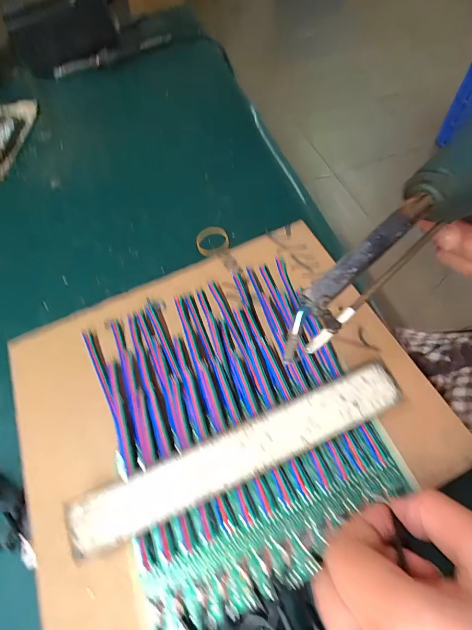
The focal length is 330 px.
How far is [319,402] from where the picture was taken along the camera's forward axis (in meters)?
0.194

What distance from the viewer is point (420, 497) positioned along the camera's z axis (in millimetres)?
158

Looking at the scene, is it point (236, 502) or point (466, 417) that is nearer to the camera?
point (236, 502)

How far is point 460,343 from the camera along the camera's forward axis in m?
0.349

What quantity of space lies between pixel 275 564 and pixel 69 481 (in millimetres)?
138

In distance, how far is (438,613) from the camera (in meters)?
0.107

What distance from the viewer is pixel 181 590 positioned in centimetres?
17.5

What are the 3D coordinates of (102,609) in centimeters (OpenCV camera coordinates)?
(-7.1, 15.5, 17.4)

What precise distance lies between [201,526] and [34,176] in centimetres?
42.6

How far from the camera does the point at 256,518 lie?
0.186m

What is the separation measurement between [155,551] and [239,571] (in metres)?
0.047

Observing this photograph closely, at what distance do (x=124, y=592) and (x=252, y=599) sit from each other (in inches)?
2.71

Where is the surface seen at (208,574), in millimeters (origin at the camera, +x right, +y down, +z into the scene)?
(-15, 139, 177)

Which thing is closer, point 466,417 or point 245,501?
point 245,501

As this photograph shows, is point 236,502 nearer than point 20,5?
Yes

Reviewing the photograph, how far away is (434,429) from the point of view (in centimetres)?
20.1

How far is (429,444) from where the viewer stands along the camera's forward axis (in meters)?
0.197

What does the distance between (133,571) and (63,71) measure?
0.616m

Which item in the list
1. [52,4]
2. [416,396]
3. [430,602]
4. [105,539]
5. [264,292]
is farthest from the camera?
[52,4]

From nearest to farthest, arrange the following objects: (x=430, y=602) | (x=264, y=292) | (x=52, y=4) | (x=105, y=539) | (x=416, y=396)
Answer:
(x=430, y=602) < (x=105, y=539) < (x=416, y=396) < (x=264, y=292) < (x=52, y=4)

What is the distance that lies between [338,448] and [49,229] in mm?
362

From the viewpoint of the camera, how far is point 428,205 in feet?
0.549

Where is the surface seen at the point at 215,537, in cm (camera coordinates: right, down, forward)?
(-1.2, 12.4, 18.4)
